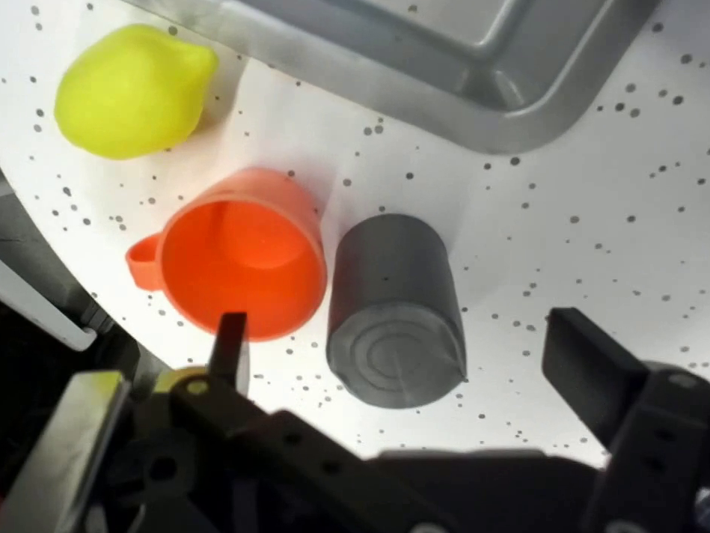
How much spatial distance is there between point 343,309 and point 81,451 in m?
0.10

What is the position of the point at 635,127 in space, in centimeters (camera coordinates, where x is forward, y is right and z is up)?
(19.0, 9.2, 4.6)

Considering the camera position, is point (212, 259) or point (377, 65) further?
point (212, 259)

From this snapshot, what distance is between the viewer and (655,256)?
8.32 inches

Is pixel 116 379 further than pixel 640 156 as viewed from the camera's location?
No

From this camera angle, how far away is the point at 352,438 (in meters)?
0.27

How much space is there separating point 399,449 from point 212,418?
191mm

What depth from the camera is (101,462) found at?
87 millimetres

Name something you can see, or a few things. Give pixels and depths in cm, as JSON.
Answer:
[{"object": "yellow lemon", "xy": [131, 90], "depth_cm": 15.8}, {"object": "orange cup", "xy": [243, 255], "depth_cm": 21.8}, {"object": "grey cup", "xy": [393, 297], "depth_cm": 16.4}]

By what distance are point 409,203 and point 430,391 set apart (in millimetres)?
71

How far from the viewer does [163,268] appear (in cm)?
18.0

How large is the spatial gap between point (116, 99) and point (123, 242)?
79 millimetres

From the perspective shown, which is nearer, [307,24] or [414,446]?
[307,24]

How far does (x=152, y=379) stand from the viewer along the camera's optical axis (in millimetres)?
977

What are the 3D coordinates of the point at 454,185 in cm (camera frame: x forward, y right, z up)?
(20.3, 3.6, 2.9)

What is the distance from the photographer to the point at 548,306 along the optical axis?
0.740 ft

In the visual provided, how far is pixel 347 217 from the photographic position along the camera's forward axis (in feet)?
0.69

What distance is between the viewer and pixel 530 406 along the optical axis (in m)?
0.25
